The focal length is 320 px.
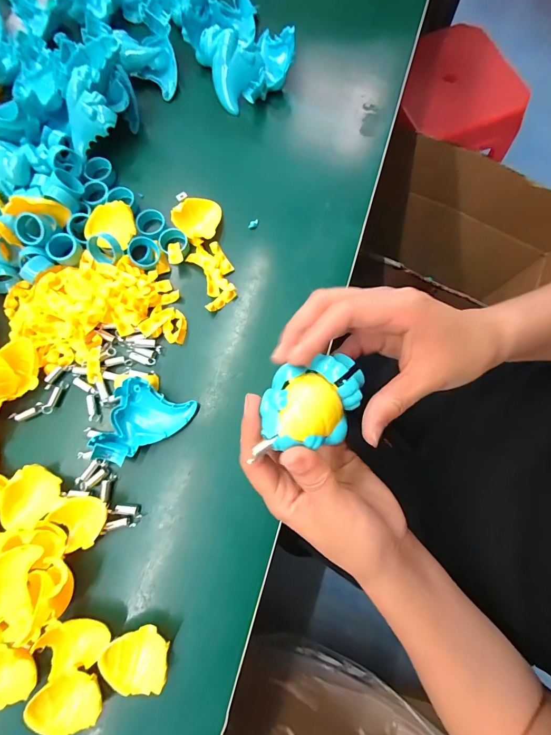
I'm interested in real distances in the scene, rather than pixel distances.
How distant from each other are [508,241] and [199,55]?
67.9 cm

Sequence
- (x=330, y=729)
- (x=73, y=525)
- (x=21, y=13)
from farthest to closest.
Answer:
(x=330, y=729) → (x=21, y=13) → (x=73, y=525)

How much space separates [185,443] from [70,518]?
3.90 inches

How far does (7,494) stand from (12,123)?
30.8 cm

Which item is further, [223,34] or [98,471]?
[223,34]

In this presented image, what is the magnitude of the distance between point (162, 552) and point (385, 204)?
0.813 meters

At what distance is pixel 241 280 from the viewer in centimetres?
29.3

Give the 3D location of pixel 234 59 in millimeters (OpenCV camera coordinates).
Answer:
(-40, -295, 313)

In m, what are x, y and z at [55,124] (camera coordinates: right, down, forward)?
(-0.224, -0.247, 0.331)

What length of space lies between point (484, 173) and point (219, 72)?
0.524 meters

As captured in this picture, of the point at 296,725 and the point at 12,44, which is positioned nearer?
the point at 12,44

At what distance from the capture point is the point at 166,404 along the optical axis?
257 millimetres

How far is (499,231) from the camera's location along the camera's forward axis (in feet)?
2.245

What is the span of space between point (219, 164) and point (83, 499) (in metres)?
0.379

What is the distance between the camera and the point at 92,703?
8.51 inches

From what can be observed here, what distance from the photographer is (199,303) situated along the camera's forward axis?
29.4 cm

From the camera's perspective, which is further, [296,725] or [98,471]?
[296,725]

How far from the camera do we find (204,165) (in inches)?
15.24

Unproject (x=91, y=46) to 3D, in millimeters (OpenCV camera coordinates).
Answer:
(-164, -286, 291)

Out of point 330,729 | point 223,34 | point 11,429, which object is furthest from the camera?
point 330,729

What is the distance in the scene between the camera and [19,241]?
0.276 m

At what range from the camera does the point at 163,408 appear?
0.256 meters

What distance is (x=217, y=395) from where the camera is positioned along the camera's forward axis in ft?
0.886
